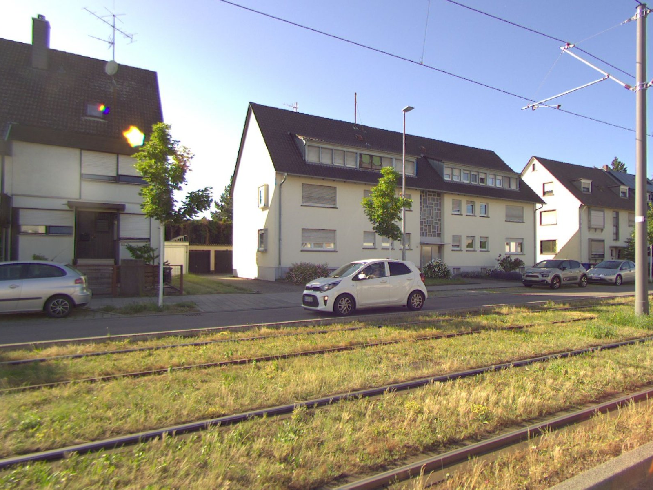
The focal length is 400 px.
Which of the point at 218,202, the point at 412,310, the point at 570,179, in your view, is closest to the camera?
the point at 412,310

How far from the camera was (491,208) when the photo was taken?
3212cm

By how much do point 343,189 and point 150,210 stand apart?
15.6 meters

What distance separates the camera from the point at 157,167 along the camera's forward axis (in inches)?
454

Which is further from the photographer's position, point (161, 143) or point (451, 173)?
point (451, 173)

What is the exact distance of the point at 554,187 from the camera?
3920 centimetres

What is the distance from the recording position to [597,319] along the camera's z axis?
352 inches

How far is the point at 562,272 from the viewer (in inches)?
802

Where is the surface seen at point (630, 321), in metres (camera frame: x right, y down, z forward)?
(6.63, 1.59, 8.46)

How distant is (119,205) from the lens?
1882 cm

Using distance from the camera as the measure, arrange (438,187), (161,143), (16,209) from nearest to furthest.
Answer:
1. (161,143)
2. (16,209)
3. (438,187)

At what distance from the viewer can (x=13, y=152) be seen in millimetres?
18059

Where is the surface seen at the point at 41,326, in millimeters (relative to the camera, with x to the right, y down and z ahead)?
(-6381, 1759, 9281)

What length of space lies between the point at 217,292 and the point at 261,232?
1020cm

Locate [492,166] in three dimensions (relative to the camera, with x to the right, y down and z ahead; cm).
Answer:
(1411, -639, 3346)

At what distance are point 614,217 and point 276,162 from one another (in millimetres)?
36865

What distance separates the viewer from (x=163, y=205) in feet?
41.0

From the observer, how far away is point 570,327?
8.10 metres

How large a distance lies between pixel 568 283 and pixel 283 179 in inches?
673

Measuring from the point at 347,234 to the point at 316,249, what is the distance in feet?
7.77

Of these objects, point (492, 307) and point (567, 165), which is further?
point (567, 165)

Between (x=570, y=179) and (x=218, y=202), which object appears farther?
(x=218, y=202)

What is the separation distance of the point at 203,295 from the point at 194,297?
74 centimetres
